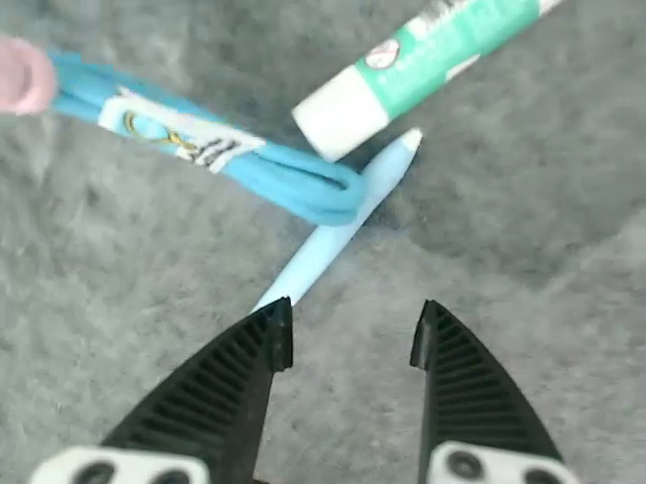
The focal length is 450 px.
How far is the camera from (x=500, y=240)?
159mm

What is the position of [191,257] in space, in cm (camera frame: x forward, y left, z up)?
(16.2, 5.0, -0.5)

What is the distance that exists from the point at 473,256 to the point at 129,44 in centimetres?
13.1

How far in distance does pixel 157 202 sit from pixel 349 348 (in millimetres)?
88

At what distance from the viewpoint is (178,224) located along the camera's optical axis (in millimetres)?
158

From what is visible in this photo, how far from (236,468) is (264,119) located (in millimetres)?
101

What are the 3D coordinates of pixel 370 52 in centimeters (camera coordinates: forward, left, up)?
(12.8, -1.1, 5.3)

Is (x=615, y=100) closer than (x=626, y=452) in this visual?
Yes

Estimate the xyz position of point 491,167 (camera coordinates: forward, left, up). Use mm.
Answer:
(150, -52, 25)

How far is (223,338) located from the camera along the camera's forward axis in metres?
0.11

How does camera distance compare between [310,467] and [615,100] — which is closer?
[615,100]

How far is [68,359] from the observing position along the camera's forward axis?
17.9 centimetres

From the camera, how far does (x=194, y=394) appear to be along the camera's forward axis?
94 millimetres

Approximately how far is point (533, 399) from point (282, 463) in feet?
0.35

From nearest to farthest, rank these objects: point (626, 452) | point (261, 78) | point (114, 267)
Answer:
point (261, 78) → point (114, 267) → point (626, 452)

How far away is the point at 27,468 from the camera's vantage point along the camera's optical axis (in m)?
0.20

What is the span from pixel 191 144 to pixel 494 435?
9.5 centimetres

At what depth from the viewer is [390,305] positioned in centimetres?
16.8

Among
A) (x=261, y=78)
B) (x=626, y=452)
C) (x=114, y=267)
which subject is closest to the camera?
(x=261, y=78)

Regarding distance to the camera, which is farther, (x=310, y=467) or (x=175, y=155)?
(x=310, y=467)

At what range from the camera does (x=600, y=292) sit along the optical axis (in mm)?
166

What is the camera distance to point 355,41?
137 mm

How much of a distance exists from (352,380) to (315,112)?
105 millimetres
